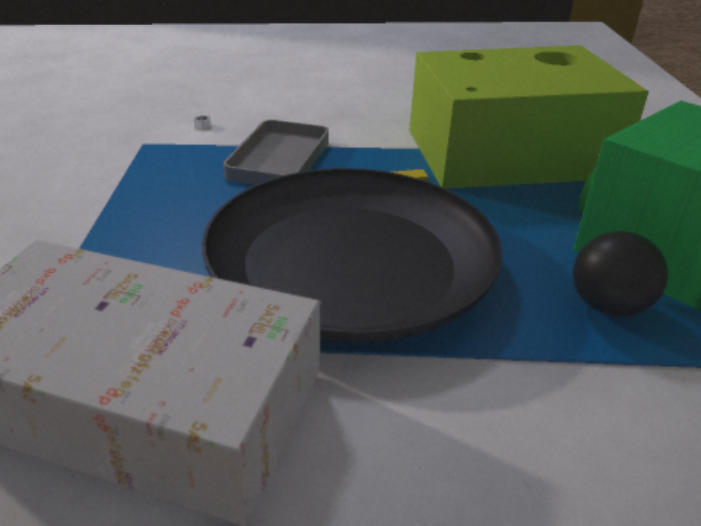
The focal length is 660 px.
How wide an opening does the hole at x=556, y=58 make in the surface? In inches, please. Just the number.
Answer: 1.2
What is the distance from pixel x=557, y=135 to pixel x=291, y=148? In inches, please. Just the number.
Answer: 7.4
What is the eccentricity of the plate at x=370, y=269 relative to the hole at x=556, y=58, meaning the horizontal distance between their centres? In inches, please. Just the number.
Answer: 9.1
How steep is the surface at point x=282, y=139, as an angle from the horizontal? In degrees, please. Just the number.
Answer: 1
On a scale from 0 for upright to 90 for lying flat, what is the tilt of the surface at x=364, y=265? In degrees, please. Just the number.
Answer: 90
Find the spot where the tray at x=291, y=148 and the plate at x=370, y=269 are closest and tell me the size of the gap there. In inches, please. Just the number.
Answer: 0.6
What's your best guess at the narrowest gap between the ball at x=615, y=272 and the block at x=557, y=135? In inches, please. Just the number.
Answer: 4.5
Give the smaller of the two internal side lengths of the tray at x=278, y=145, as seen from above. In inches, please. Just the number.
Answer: 2.0
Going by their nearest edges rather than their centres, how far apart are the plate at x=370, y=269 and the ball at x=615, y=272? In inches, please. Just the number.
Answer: 1.4
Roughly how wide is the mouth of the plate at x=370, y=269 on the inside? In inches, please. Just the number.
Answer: 6.3
